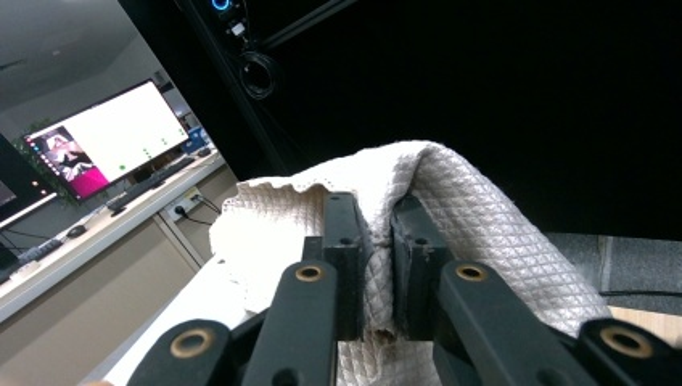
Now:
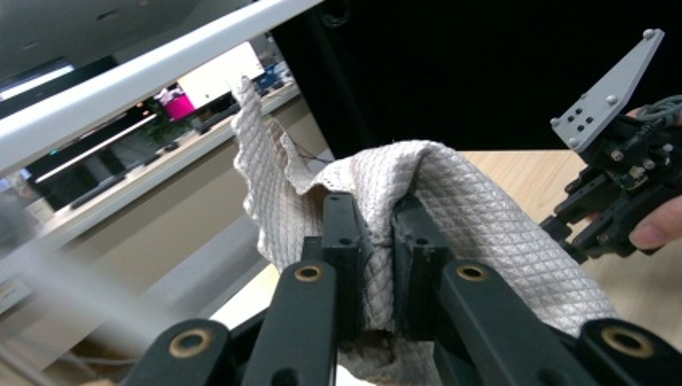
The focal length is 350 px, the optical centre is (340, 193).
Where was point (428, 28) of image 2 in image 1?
[356, 100]
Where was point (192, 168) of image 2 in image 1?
[101, 257]
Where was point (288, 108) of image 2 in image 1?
[216, 177]
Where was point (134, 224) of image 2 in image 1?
[20, 339]
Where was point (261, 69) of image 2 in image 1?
[184, 135]
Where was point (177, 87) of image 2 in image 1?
[85, 160]
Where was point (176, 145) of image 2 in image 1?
[82, 230]
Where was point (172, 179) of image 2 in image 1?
[76, 274]
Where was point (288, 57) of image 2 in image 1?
[211, 129]
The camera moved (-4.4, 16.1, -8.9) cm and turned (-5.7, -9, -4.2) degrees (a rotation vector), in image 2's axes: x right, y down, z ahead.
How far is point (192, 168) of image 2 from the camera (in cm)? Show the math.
In image 1: (101, 257)
Lens distortion: small
Corrected for the turn = (101, 257) rotated by (5.7, 9, 4.2) degrees = (174, 204)
Disparity in y = 204 − 168 = 36 px
Pixels from centre = 204 − 193 = 11 px
Depth = (focal length × move down − pixels from centre × move ahead) ÷ disparity = (350 × 16.1 − 11 × (-8.9)) ÷ 36 = (5635 − (-97.9)) ÷ 36 = 5732.9 ÷ 36 = 159.2 cm
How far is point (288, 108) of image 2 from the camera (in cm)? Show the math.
In image 1: (216, 177)
Lens distortion: small
Corrected for the turn = (216, 177) rotated by (5.7, 9, 4.2) degrees = (277, 136)
Disparity in y = 136 − 108 = 28 px
Pixels from centre = 136 − 193 = -57 px
Depth = (focal length × move down − pixels from centre × move ahead) ÷ disparity = (350 × 16.1 − (-57) × (-8.9)) ÷ 28 = (5635 − 507.3) ÷ 28 = 5127.7 ÷ 28 = 183.1 cm
